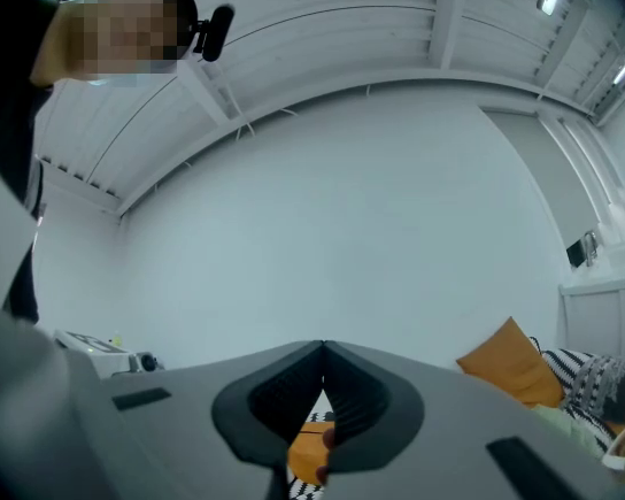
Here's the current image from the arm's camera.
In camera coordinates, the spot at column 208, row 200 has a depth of 124 centimetres.
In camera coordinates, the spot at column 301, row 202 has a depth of 101 centimetres.
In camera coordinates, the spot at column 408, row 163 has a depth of 90 centimetres.
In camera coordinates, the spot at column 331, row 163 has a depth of 103 centimetres.
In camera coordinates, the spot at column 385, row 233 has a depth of 84 centimetres.
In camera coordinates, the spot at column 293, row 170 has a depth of 109 centimetres.
